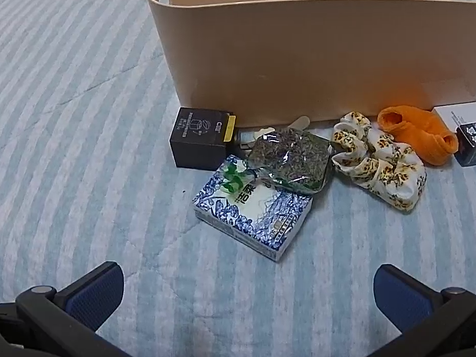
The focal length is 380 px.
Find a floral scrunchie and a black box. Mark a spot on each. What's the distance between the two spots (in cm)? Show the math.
Floral scrunchie: at (378, 158), depth ~ 24.0 cm
Black box: at (198, 143), depth ~ 24.0 cm
Difference across the image ~ 11.7 cm
Depth difference = 24.0 - 24.0 = 0.0 cm
Total distance = sqrt(difference across the image**2 + depth difference**2) = sqrt(11.7**2 + 0.0**2) = 11.7 cm
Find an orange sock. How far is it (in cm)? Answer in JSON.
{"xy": [421, 135], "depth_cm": 24.3}
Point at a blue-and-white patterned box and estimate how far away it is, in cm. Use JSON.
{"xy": [252, 214], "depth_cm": 22.5}
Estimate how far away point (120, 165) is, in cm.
26.9
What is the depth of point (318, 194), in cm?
24.9
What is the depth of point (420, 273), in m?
0.215
